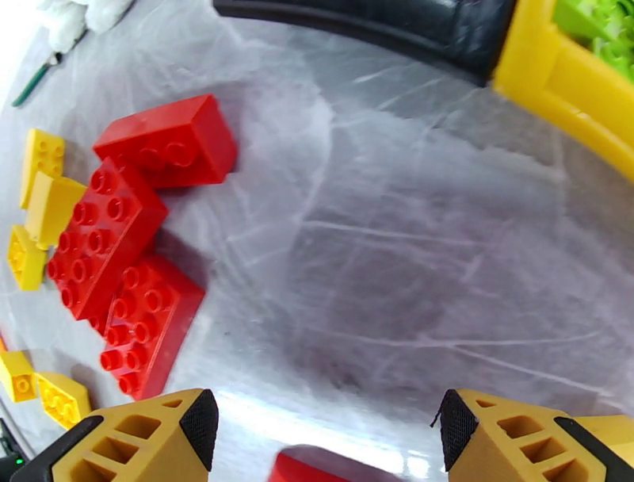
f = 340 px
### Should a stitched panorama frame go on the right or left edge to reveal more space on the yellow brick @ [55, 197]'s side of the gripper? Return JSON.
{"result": "left"}

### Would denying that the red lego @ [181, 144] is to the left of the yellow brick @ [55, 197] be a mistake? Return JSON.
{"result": "no"}

